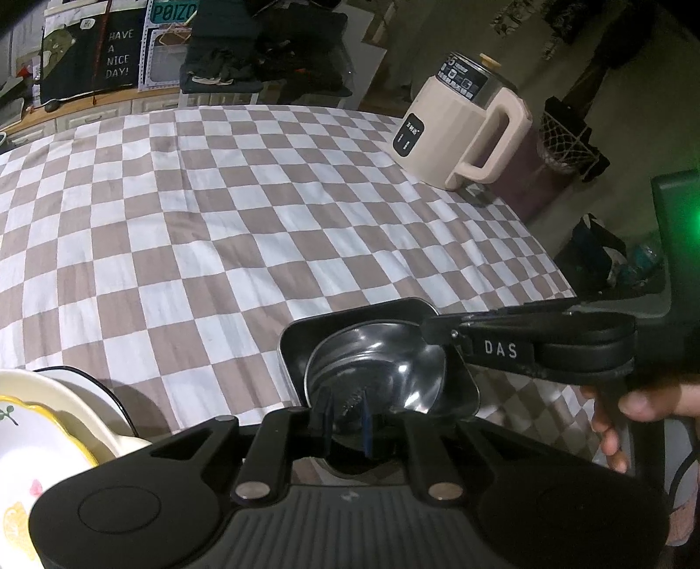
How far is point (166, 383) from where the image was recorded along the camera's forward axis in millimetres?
192

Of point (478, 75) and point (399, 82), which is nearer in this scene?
point (478, 75)

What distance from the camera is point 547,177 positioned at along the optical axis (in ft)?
4.82

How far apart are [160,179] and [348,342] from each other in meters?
0.27

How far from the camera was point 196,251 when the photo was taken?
0.25m

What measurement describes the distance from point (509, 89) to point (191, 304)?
0.46m

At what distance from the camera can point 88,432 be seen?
121mm

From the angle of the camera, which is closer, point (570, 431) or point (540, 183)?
point (570, 431)

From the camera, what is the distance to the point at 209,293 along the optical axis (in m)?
0.24

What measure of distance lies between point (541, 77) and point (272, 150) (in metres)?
2.26

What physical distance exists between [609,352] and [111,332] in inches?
11.08

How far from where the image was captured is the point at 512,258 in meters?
0.44

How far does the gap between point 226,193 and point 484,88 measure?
0.35 metres

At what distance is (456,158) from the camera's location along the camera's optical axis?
1.373 ft

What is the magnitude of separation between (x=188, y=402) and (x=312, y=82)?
1.70 m

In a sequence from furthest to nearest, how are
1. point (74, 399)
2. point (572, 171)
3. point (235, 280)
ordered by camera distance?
point (572, 171) > point (235, 280) > point (74, 399)

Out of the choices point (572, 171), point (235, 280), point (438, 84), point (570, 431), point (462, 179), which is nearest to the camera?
point (235, 280)

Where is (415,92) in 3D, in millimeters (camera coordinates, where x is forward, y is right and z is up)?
(2227, 564, 1909)

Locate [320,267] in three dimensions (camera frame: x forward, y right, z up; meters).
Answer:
(0.294, -0.025, 0.047)

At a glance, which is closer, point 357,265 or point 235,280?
point 235,280

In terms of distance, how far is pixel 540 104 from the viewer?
1.58m

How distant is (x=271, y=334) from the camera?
24.2 cm

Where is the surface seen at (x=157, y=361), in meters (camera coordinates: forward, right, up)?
(0.197, -0.132, -0.029)
